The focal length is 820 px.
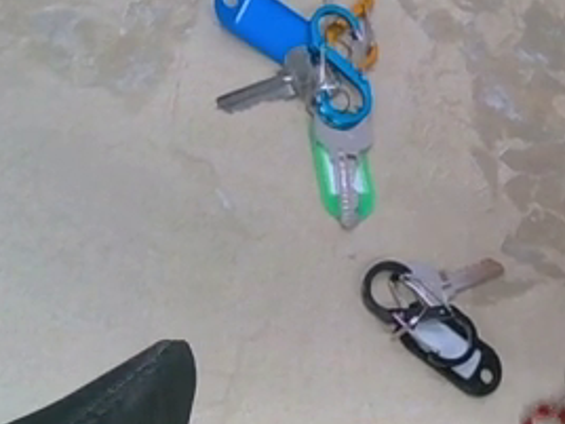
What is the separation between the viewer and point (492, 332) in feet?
1.069

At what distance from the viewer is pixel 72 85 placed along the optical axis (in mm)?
314

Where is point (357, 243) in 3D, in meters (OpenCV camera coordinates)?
(0.030, 0.012, 0.323)

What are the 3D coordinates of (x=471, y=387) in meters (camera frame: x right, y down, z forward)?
(0.074, 0.068, 0.313)

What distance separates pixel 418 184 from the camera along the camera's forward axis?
1.116ft

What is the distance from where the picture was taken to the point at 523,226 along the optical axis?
1.140ft

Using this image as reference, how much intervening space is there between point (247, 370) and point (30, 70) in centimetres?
13.2

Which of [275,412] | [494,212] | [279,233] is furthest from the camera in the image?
[494,212]

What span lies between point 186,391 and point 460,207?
216 millimetres

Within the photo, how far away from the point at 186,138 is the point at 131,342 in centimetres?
7.9

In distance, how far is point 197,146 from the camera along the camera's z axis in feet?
1.047

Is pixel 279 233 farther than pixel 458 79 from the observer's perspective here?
No

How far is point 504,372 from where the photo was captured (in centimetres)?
32.1

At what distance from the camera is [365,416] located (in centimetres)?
30.0

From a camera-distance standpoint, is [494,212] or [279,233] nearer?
[279,233]

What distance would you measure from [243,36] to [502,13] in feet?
0.438

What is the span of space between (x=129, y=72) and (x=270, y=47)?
5.5cm

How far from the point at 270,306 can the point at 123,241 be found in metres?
0.056

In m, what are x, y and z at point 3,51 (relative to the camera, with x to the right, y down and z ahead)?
(-0.097, -0.057, 0.312)

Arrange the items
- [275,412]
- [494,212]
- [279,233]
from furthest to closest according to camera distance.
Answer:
[494,212], [279,233], [275,412]

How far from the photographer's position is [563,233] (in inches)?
13.85

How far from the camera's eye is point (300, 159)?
32.9cm

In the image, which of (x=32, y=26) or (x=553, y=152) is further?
(x=553, y=152)
